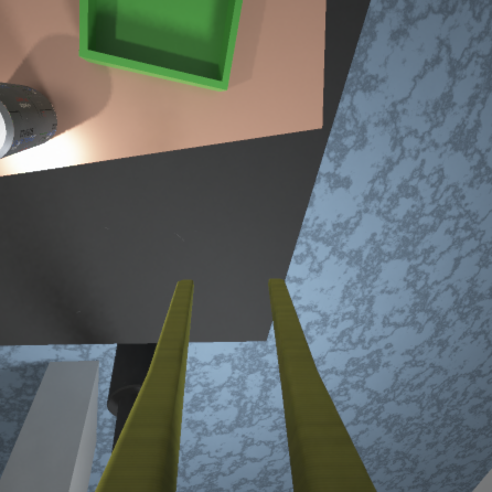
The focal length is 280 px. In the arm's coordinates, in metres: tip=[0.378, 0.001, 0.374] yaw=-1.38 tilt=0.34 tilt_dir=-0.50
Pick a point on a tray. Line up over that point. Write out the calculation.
Tray: pixel (162, 19)
Spot straight below the gripper: (179, 155)
Gap right in the image ≈ -0.005 m
Gap up in the image ≈ 0.153 m
Image right, in the arm's axes = (cos(yaw), sin(yaw)) = (cos(-1.38), sin(-1.38)) = (0.190, -0.982)
Image up, in the arm's axes = (-sin(yaw), cos(yaw)) = (0.982, 0.190)
Move = gap right × image right + gap up × image up = -0.005 × (0.190, -0.982) + 0.153 × (0.982, 0.190) = (0.149, 0.034) m
New position = tip + move = (0.378, 0.001) + (0.149, 0.034) = (0.527, 0.035) m
Distance to move = √(0.149² + 0.034²) = 0.153 m
Lined up already (within 0.02 m)? 0.153 ≥ 0.02, so no
